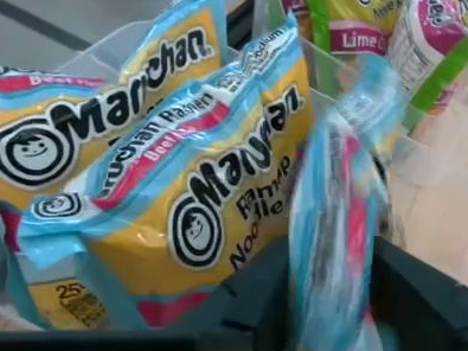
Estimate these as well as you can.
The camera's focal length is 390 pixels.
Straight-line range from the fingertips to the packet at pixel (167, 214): 2 inches.
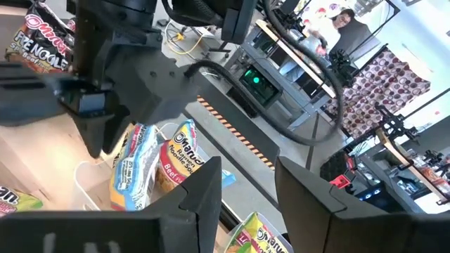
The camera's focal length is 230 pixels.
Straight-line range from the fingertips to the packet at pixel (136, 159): 9 inches.
